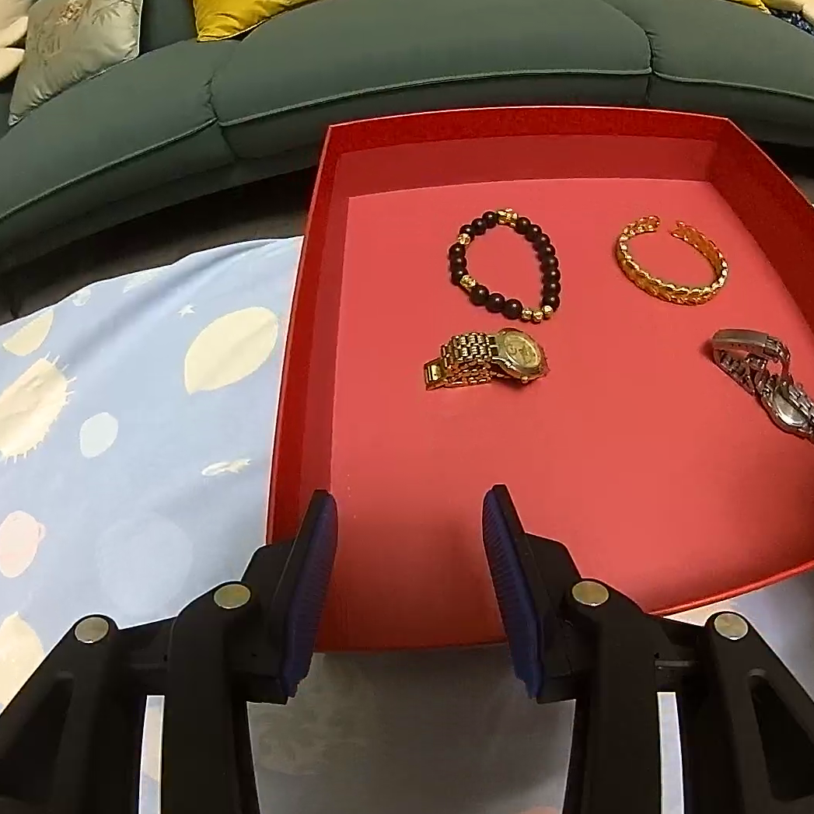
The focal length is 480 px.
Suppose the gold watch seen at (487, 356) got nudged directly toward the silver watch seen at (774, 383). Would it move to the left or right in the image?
right
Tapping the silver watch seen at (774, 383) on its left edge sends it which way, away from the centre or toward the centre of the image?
away from the centre
